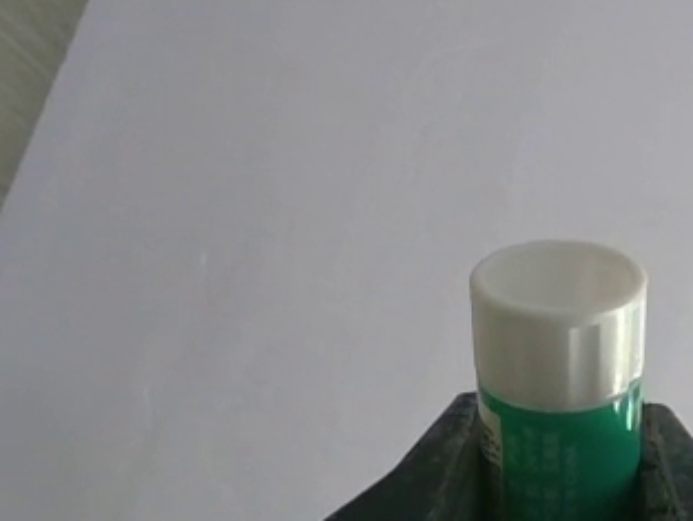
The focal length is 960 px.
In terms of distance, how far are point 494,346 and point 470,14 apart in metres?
0.71

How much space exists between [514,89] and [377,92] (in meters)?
0.11

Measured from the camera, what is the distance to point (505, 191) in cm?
75.6

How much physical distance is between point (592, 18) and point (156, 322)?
41.5 centimetres

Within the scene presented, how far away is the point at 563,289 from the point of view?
0.10 metres

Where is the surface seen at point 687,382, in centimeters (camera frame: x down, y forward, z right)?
(9.9, 74.1, 27.6)

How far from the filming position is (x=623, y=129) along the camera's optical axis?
763mm

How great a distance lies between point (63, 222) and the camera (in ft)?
2.44

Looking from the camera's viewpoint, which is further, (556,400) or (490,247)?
(490,247)

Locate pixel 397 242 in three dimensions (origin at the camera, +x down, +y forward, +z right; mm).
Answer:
(-14, 751, 42)

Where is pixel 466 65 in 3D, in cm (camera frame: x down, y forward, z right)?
(-15.5, 76.7, 9.7)

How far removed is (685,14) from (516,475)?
758mm

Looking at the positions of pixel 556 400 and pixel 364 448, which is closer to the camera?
pixel 556 400

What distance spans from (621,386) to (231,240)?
0.66m

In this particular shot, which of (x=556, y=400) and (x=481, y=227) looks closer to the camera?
(x=556, y=400)

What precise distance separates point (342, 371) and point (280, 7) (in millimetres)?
281

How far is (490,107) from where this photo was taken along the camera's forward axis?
0.76m

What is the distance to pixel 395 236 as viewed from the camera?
751 mm

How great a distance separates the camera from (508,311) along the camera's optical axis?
0.315ft

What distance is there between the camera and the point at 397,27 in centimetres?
76.9

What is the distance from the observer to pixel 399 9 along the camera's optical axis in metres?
0.77
